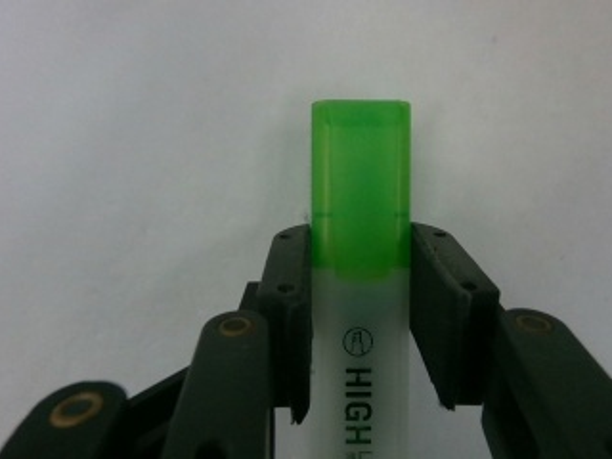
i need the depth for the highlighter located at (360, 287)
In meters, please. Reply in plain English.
The depth of the highlighter located at (360, 287) is 0.086 m.
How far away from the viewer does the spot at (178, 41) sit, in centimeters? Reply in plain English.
From the viewpoint of this photo, the spot at (178, 41) is 12.7 cm away.
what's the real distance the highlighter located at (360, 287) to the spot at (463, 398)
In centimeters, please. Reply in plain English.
The estimated distance from the spot at (463, 398) to the highlighter located at (360, 287) is 2.8 cm.
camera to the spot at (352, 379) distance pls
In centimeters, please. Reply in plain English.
Looking through the camera, the spot at (352, 379) is about 8.8 cm away.
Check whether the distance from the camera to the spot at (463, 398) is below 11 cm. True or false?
true
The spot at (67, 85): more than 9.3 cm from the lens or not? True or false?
true
